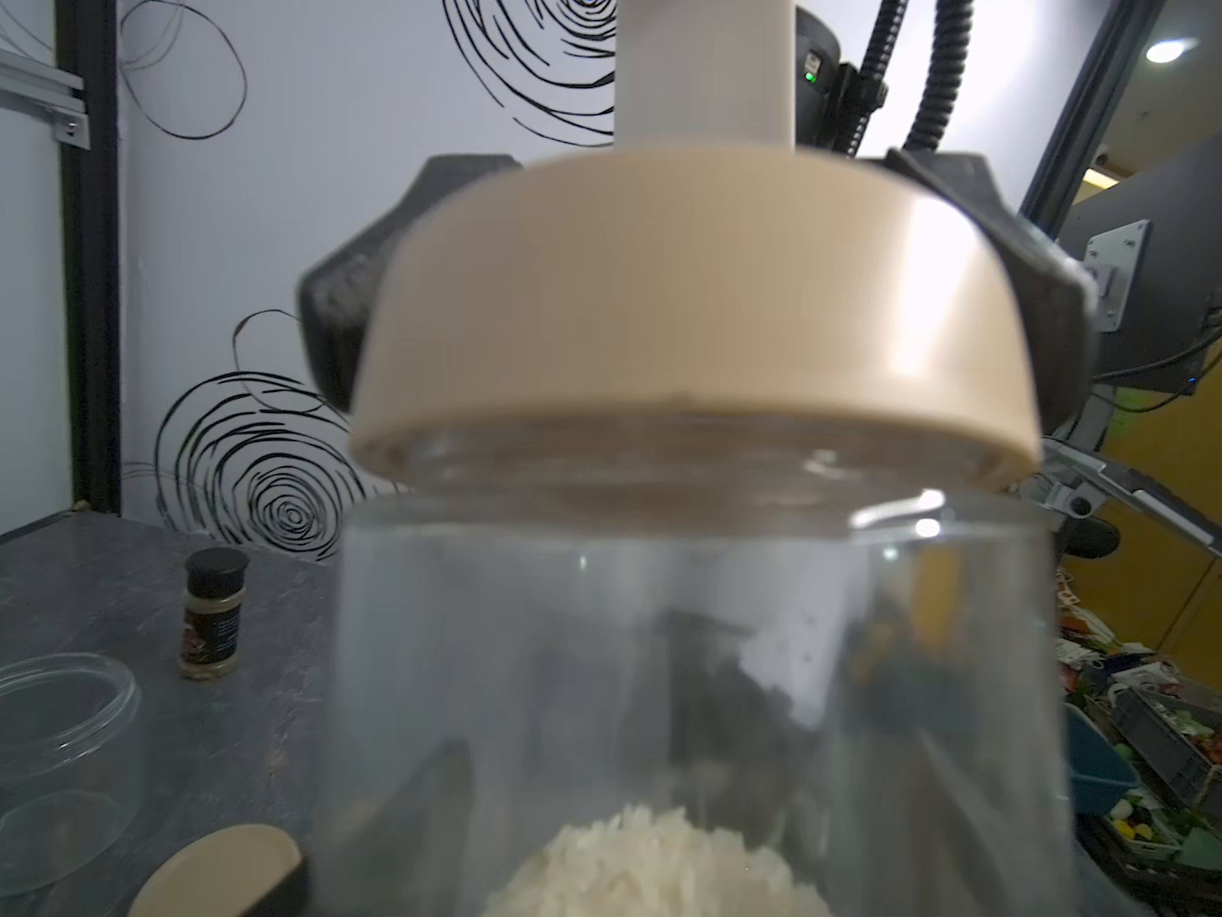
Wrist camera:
Distance (the spice shaker near (213, 612), the loose tan lid near (218, 873)) - 8.0 inches
